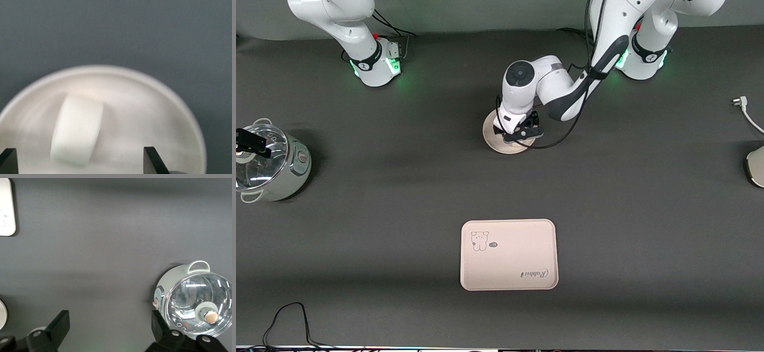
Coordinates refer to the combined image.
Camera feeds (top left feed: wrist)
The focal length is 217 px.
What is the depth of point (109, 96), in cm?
19.9
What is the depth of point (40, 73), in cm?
20.3
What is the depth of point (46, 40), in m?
0.196
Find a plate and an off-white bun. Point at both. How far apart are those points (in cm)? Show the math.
Plate: pixel (176, 111), depth: about 19.1 cm
Off-white bun: pixel (76, 130), depth: about 18.5 cm
Offset in the image plane: about 8.9 cm
Depth offset = 19.1 - 18.5 = 0.6 cm
Straight-line distance = sqrt(offset in the image plane^2 + depth offset^2) = sqrt(8.9^2 + 0.6^2) = 8.9 cm
